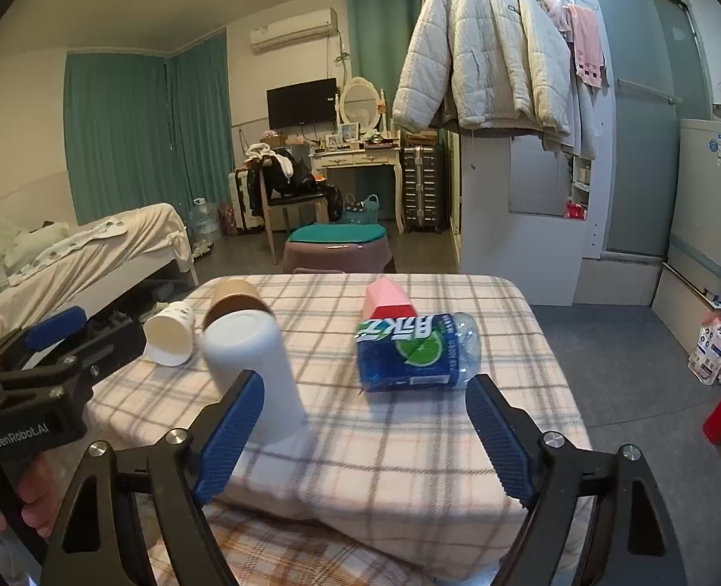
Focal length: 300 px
> Distance of the white cup seen at x=258, y=341 from camera < 0.36 m?
Yes.
> Distance of point x=318, y=75 from camera < 0.97 m?
No.
> Distance of point x=587, y=231 from camera < 0.57 m?
No.
